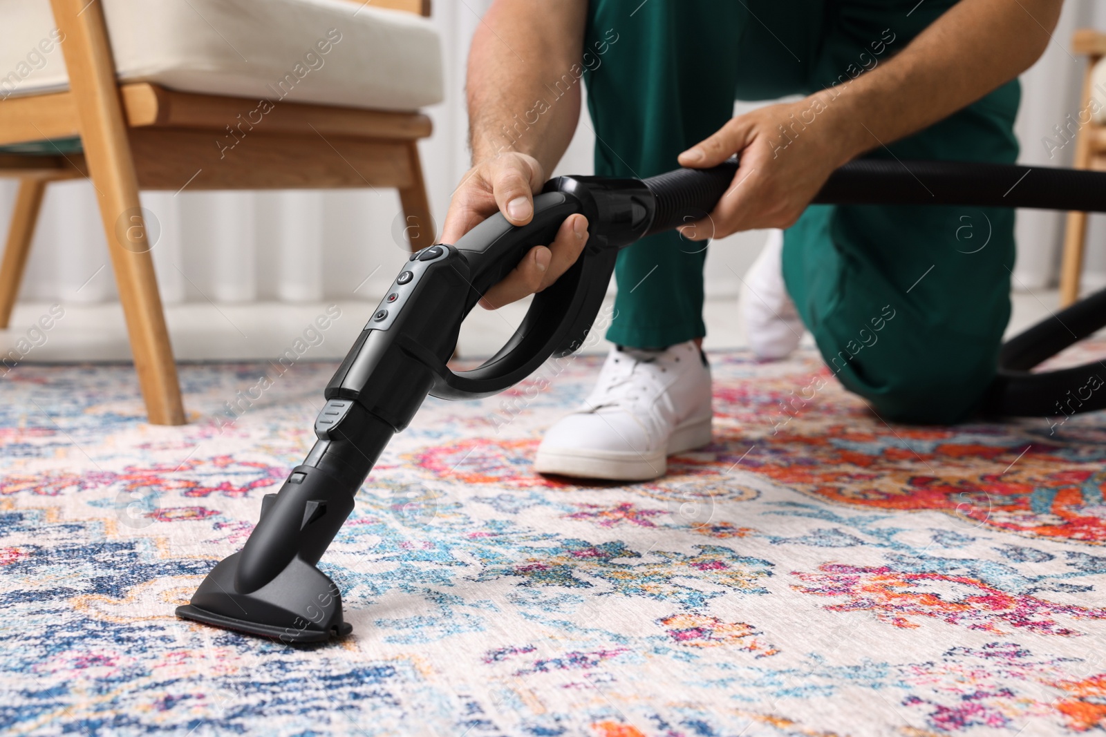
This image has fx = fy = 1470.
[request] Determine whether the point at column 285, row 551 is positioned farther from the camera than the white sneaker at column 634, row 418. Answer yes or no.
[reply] No
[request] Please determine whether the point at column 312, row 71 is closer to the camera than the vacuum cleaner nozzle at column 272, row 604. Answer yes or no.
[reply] No
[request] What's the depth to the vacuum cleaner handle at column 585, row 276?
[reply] Around 1106mm.
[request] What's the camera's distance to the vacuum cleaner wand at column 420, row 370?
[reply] Its depth is about 993mm.
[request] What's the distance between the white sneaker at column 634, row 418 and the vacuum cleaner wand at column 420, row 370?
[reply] Around 402mm, point to point.
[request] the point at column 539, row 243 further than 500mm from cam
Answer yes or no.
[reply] Yes
